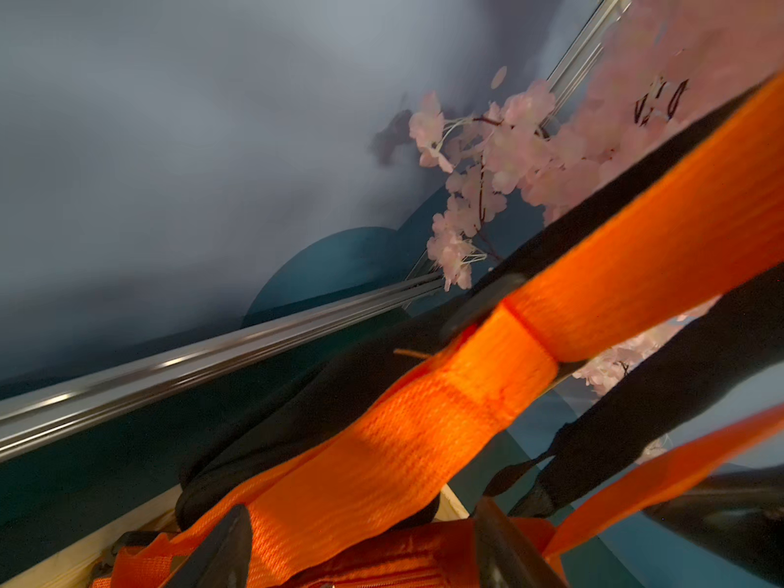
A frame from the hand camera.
[request] Tell me the end-effector-frame translation to the orange bag at pixel (459, 401).
[reply] right 3.0 cm / up 1.9 cm / forward 1.8 cm
